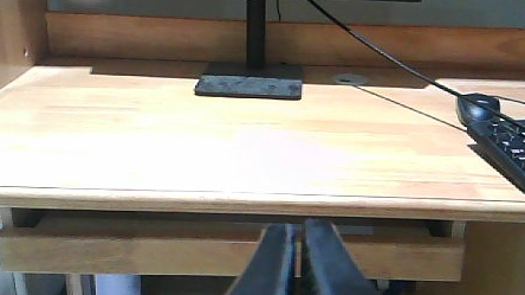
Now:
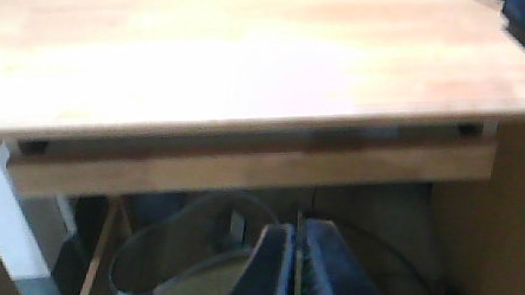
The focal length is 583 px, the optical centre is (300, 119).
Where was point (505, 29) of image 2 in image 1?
[470, 146]
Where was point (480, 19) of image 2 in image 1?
[449, 138]
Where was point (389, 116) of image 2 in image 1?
[365, 206]
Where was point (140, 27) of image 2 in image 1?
[141, 125]
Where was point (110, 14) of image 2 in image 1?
[115, 114]
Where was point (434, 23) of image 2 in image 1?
[408, 139]
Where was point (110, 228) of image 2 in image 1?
out of view
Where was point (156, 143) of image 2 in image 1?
[143, 223]
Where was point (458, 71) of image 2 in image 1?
[428, 175]
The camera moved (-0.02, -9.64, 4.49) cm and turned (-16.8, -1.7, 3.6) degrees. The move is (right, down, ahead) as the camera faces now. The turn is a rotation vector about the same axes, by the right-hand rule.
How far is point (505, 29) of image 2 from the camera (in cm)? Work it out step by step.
Same point in image 1: (470, 146)
Lens distortion: small
With the camera's turn undone = (470, 146) rotated by (16.8, 1.7, -3.6) degrees = (491, -40)
Parallax in y = -40 - 29 = -69 px
Pixels from centre = -40 - 119 = -159 px
Depth = (focal length × move down - pixels from centre × move ahead) / parallax = (583 × (-9.64) - (-159) × 4.49) / (-69) = (-5620.12 - (-713.91)) / (-69) = -4906.21 / (-69) = 71.1 cm
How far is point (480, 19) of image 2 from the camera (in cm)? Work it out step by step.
Same point in image 1: (449, 138)
Lens distortion: small
With the camera's turn undone = (449, 138) rotated by (16.8, 1.7, -3.6) degrees = (469, -48)
Parallax in y = -48 - 19 = -67 px
Pixels from centre = -48 - 119 = -167 px
Depth = (focal length × move down - pixels from centre × move ahead) / parallax = (583 × (-9.64) - (-167) × 4.49) / (-67) = (-5620.12 - (-749.83)) / (-67) = -4870.29 / (-67) = 72.7 cm
